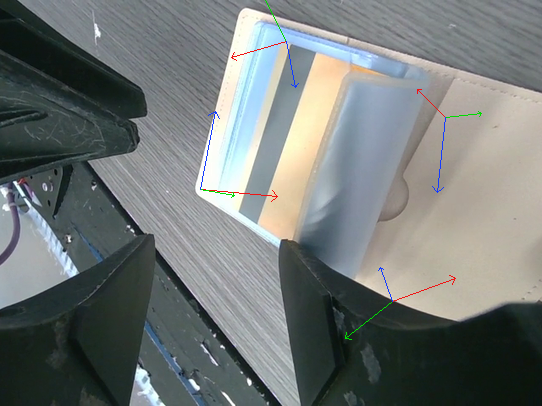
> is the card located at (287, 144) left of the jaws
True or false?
False
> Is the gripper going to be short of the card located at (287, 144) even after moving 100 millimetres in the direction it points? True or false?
False
